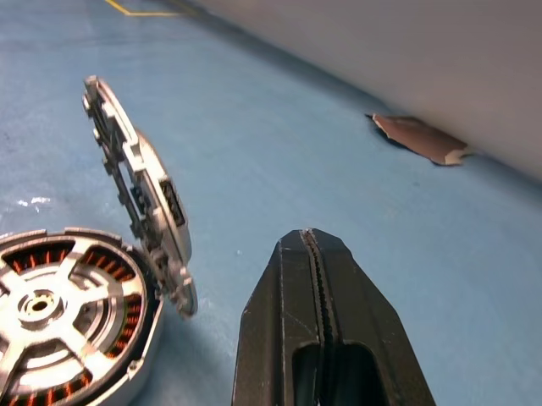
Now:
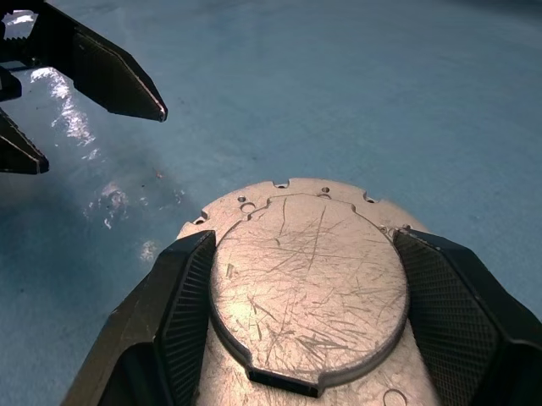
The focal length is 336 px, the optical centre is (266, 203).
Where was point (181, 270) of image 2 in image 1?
on the gripper
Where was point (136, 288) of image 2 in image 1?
on the gripper
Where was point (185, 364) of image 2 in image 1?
on the gripper
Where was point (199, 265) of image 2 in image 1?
on the gripper
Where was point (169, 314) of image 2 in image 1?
on the gripper
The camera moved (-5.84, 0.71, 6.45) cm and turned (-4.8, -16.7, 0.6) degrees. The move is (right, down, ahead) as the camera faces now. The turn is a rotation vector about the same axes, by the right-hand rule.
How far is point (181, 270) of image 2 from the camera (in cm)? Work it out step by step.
Same point in image 1: it moves with the camera, so can't triangulate
Depth by eye ≈ 7.7 cm
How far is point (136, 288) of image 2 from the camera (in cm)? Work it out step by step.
Same point in image 1: it moves with the camera, so can't triangulate
Depth by eye ≈ 7.2 cm
